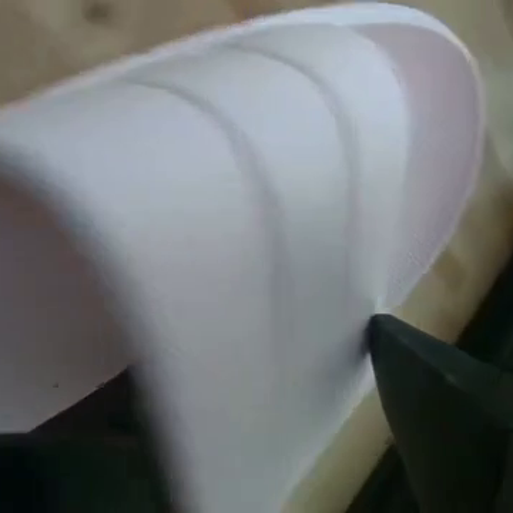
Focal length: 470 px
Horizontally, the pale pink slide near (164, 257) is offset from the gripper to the left.
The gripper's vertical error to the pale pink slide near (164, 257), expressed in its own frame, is 3.0cm up.
